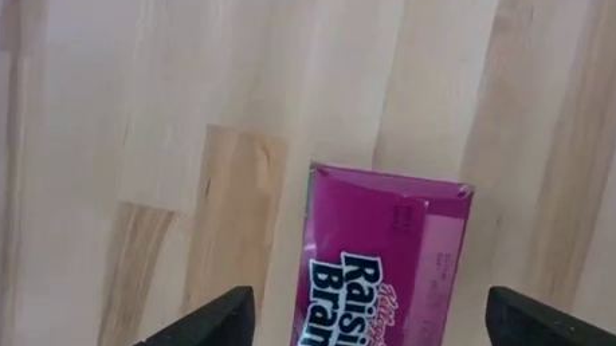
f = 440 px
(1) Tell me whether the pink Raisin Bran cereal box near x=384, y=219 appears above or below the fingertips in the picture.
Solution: Above
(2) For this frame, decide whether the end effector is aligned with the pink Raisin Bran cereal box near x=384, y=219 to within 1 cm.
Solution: No
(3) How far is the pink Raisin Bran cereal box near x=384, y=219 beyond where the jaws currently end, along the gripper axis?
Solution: About 0.8 cm
